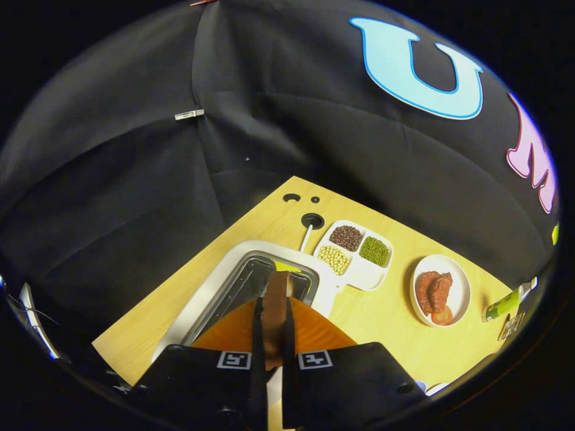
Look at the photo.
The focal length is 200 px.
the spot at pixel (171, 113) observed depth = 47 centimetres
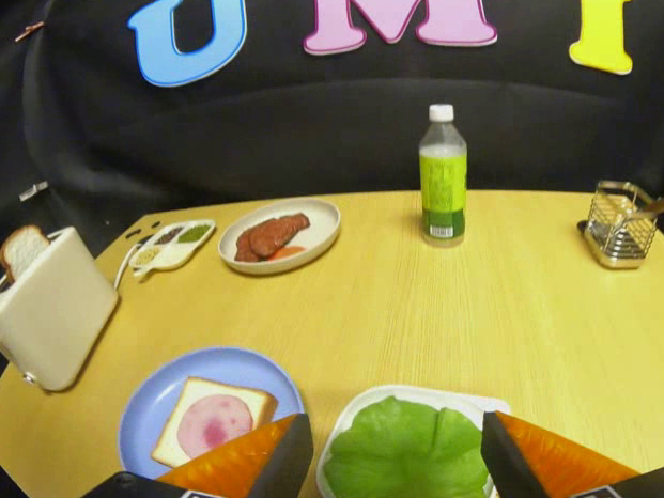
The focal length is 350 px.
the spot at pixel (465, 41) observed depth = 51 centimetres
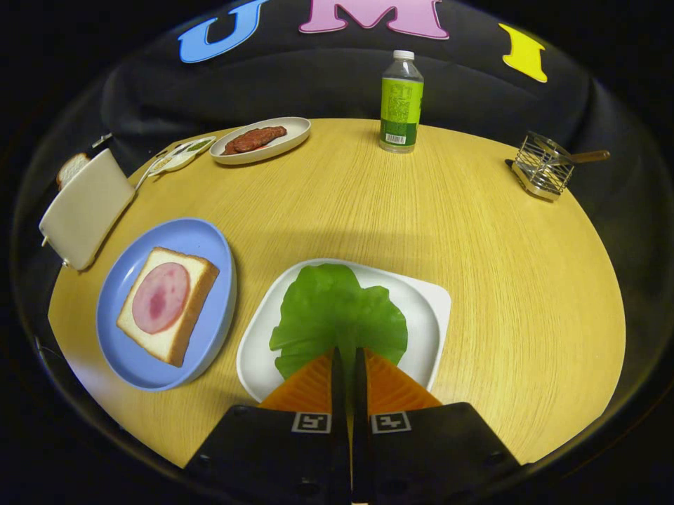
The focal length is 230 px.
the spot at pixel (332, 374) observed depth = 11 centimetres
